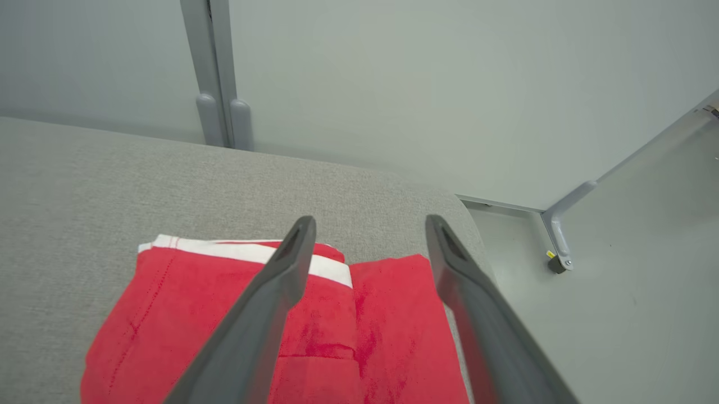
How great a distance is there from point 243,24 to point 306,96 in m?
0.152

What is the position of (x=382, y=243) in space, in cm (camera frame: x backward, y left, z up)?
(-27.5, -2.4, -4.3)

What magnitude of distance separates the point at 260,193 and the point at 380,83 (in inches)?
13.45

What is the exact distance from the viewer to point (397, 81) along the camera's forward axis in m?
0.506

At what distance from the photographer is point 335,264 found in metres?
0.207

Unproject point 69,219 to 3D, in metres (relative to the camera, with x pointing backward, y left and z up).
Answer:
(-0.215, 0.234, -0.015)

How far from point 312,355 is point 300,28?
0.463 meters

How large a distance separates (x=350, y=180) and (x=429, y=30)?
0.301m

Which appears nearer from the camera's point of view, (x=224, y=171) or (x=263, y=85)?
(x=224, y=171)

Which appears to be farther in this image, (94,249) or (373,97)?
(373,97)

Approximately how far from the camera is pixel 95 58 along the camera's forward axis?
453 mm

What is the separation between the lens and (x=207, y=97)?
52.5 cm

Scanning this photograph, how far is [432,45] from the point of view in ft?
1.494

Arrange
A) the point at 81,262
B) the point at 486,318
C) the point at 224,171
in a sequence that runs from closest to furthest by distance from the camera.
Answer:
1. the point at 486,318
2. the point at 81,262
3. the point at 224,171

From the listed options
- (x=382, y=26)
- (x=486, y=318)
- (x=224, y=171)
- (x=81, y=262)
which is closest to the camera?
(x=486, y=318)

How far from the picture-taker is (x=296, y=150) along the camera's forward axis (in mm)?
640

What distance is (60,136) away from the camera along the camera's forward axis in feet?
0.887

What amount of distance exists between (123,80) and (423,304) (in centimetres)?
62.8

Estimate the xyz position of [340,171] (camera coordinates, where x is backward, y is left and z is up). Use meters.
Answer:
(-0.330, 0.021, 0.034)

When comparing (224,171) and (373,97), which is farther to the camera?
(373,97)

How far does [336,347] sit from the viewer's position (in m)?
0.171

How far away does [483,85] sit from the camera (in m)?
0.510
